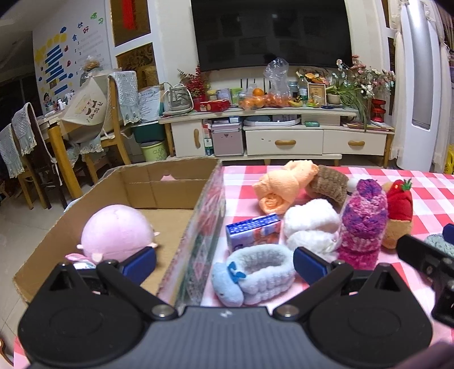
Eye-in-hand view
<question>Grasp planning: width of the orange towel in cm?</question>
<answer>5.3 centimeters.</answer>
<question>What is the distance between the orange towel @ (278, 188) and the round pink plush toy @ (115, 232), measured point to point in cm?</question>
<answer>22.7 centimeters.</answer>
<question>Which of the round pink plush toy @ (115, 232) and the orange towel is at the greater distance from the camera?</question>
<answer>The orange towel.</answer>
